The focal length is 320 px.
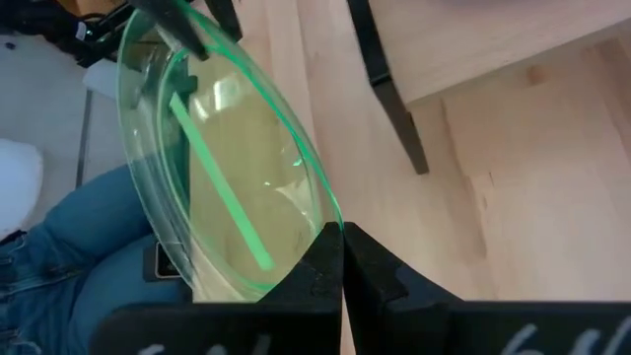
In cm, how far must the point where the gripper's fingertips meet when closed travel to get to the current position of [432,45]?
12.5

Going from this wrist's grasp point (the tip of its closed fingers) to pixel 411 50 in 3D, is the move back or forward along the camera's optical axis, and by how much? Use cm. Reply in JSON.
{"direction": "forward", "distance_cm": 7.0}

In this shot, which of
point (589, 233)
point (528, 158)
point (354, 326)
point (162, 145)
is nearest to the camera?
point (354, 326)

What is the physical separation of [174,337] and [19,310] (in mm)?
786

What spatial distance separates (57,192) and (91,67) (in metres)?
1.790

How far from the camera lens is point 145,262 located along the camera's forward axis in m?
0.370

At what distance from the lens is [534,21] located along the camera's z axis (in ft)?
0.505

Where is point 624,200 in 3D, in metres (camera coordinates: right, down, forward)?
(0.230, 0.016, 0.234)

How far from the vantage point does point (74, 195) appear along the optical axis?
71.1 centimetres

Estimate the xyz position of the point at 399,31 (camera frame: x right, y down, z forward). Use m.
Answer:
(0.050, -0.086, 0.184)

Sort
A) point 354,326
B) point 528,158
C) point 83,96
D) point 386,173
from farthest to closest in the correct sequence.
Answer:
point 83,96
point 386,173
point 528,158
point 354,326

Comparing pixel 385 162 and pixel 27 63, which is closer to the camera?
pixel 385 162

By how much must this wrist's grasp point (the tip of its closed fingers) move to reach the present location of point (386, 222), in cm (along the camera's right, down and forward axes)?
(6.0, 2.3, 20.0)

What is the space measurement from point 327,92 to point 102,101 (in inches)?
94.27

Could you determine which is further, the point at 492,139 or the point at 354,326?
the point at 492,139

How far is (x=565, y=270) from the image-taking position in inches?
9.47

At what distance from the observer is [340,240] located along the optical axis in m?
0.090

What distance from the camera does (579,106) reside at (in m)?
0.259

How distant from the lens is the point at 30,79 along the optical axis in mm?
2805

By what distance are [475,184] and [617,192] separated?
0.312 feet

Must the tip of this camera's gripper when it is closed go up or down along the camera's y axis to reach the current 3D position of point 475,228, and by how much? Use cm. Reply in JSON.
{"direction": "down", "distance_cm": 2.3}

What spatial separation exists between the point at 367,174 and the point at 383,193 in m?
0.027

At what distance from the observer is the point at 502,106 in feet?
0.934

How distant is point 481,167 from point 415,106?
0.142 meters

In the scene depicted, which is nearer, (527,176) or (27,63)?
(527,176)

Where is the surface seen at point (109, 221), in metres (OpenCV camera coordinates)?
(-0.412, 0.085, 0.646)

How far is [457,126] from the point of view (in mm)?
298
